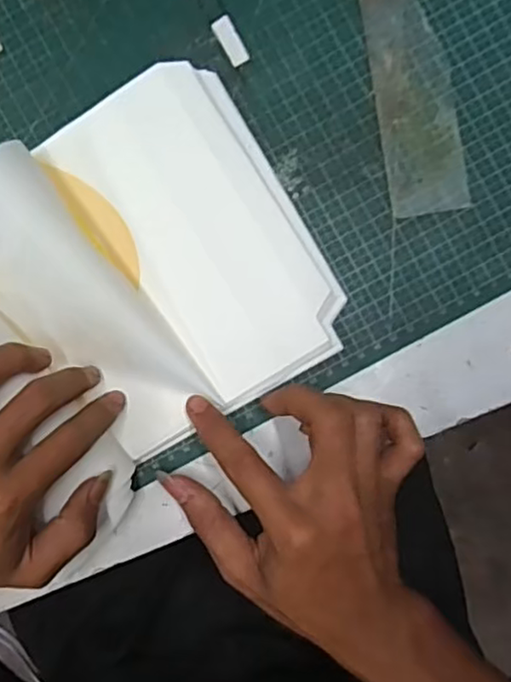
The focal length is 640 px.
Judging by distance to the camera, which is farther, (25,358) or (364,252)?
(364,252)

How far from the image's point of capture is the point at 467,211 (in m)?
0.376

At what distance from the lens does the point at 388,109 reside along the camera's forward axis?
37.2 centimetres

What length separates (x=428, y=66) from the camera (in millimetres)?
376

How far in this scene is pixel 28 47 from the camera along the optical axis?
1.167ft

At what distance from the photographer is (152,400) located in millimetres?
344

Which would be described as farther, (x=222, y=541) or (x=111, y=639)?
(x=111, y=639)

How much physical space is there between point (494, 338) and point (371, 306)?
0.069 metres

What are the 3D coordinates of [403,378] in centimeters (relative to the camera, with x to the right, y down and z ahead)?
(7.8, 2.2, 37.0)

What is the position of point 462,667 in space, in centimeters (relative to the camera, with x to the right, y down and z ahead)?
(10.5, 17.1, 34.6)

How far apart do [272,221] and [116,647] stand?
0.307m

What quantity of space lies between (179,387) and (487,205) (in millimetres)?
194

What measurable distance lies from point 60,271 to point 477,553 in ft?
3.116

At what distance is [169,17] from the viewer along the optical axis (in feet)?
1.190

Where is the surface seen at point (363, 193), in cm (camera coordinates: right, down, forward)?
(5.6, -7.9, 37.1)

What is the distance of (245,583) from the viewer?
333 mm

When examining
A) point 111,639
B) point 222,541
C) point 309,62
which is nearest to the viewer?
point 222,541

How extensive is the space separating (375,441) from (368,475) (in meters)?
0.017

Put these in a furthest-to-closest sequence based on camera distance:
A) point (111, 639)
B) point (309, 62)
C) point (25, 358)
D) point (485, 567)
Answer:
1. point (485, 567)
2. point (111, 639)
3. point (309, 62)
4. point (25, 358)

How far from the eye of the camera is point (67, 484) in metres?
0.325

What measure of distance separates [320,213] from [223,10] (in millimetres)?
124

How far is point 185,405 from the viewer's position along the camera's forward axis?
1.129ft

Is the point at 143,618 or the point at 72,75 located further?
the point at 143,618
